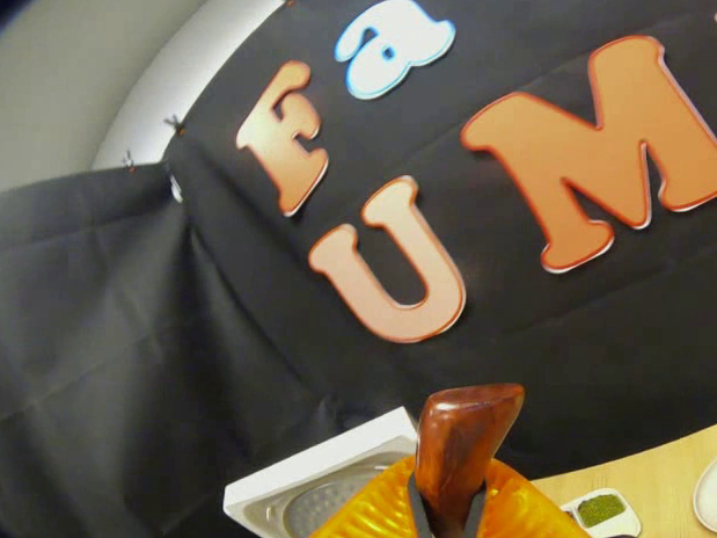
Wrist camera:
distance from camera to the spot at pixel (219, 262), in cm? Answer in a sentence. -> Its depth is about 96.6 cm.
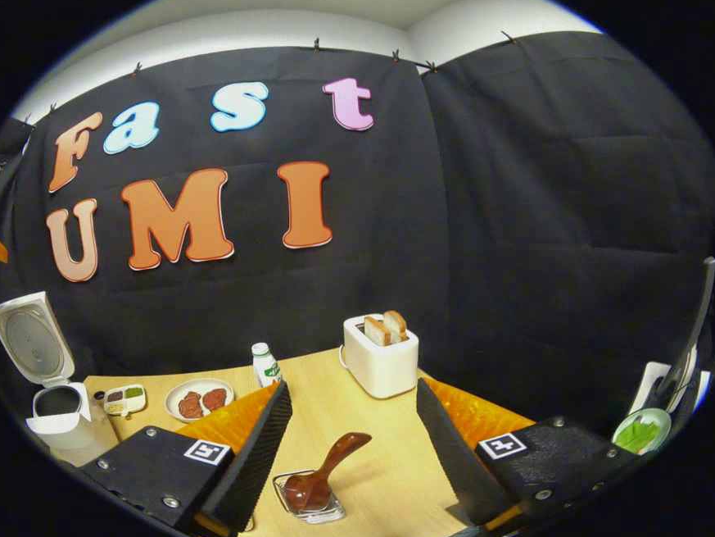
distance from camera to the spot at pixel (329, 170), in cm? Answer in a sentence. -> Its depth is about 79.5 cm.
